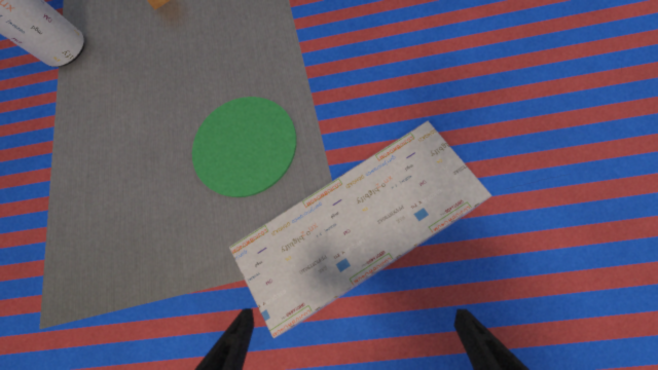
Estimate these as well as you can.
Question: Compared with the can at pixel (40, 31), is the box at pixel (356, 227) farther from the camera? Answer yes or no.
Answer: no

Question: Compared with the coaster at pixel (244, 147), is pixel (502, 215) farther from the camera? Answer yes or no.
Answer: no

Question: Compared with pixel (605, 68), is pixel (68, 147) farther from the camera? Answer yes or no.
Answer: yes

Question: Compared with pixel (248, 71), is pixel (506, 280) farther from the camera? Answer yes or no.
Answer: no

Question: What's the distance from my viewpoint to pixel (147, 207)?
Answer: Pixel (147, 207) has a depth from the camera of 11.4 in.

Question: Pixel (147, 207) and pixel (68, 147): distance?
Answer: The distance separating pixel (147, 207) and pixel (68, 147) is roughly 4.8 in.

